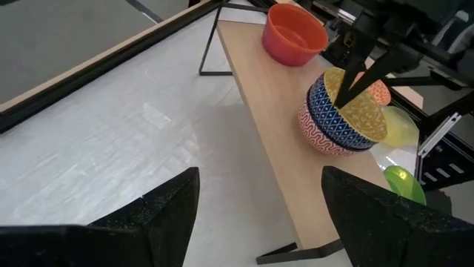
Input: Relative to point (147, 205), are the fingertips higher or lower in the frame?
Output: higher
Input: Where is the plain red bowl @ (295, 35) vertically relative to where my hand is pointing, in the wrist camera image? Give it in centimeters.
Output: 8 centimeters up
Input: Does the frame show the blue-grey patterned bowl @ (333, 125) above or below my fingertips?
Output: above
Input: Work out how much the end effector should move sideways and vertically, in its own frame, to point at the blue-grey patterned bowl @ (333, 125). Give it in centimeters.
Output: 11 centimeters right; 3 centimeters down
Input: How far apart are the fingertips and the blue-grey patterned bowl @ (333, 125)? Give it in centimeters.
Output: 22 centimeters
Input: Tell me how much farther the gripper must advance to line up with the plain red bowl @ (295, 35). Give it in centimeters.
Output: 40 centimeters
